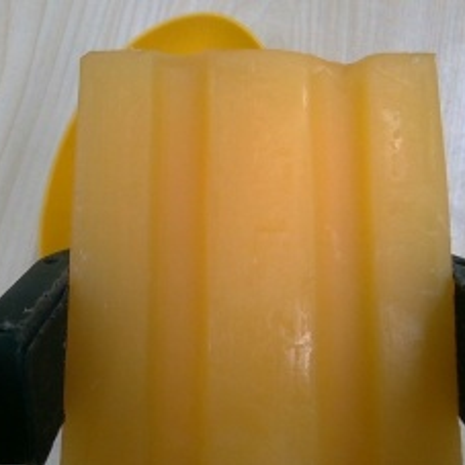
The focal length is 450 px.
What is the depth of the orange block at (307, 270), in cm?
7.8
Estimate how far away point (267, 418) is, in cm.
7.2
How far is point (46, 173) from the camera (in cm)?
21.4
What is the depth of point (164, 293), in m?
0.076
